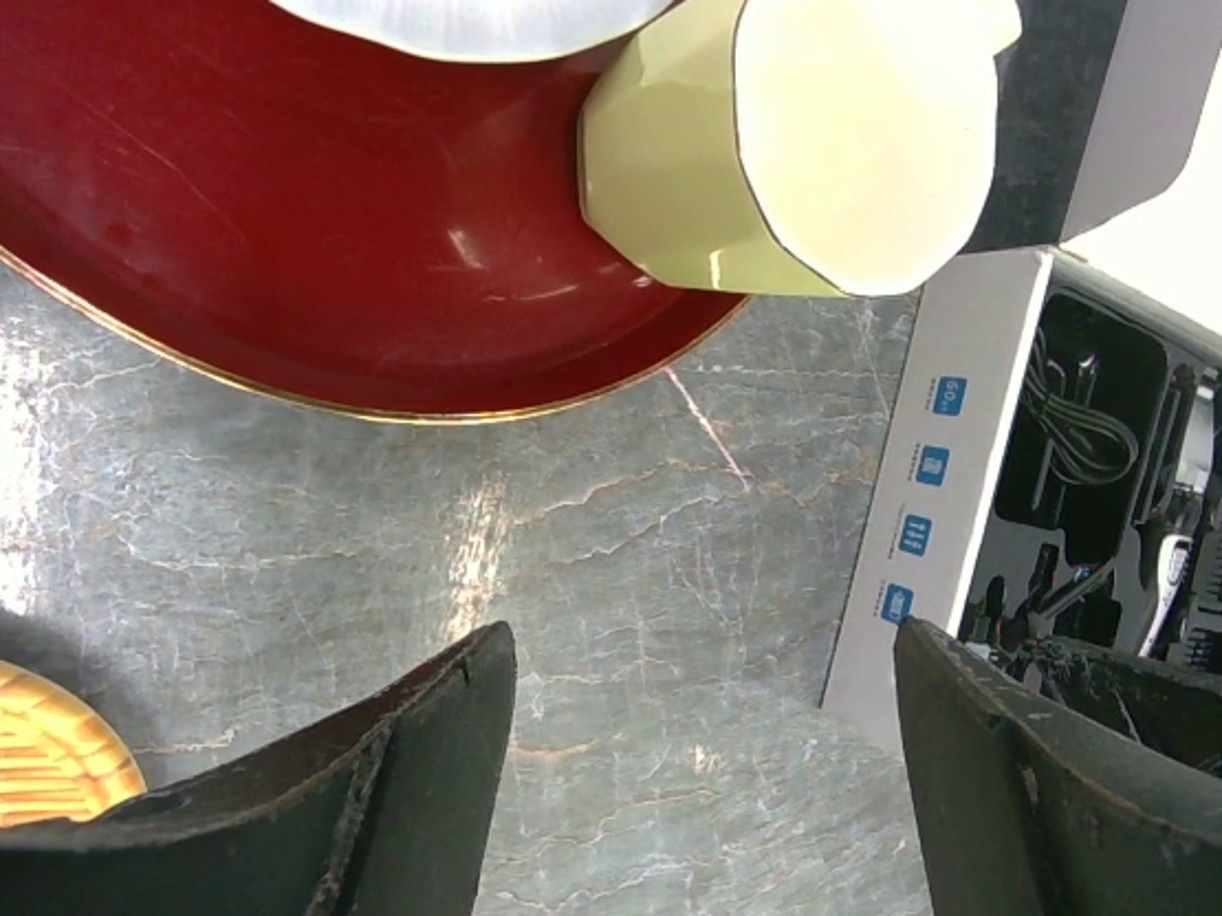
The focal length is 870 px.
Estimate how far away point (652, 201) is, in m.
0.226
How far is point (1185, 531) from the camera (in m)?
0.433
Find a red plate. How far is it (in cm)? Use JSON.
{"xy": [326, 216], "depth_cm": 24.3}
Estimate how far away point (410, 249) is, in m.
0.256
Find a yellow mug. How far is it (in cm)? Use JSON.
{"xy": [780, 144], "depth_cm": 18.8}
